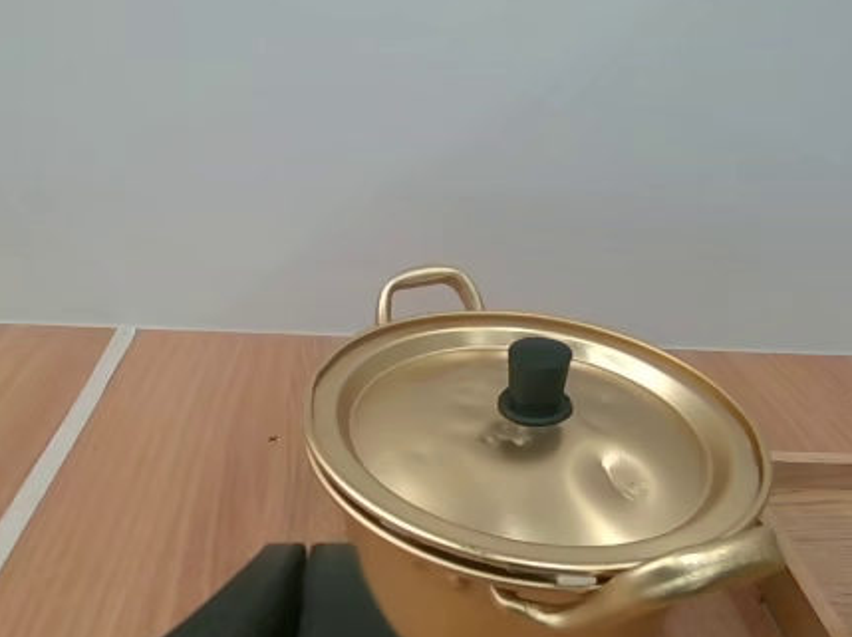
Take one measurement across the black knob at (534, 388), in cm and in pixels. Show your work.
Physical size ≈ 3.3 cm
Opposite edges: (534, 336), (534, 427)
Apparent size = 427 - 336 = 91 px
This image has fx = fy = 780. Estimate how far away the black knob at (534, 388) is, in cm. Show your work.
Depth = focal length · physical size / apparent size = 780 · 3.3 / 91 = 28.3 cm
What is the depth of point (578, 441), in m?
0.27
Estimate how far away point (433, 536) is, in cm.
22.7
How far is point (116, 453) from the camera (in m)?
0.38
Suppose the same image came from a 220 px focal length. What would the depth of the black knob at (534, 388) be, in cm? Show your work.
Depth = focal length · physical size / apparent size = 220 · 3.3 / 91 = 8.0 cm
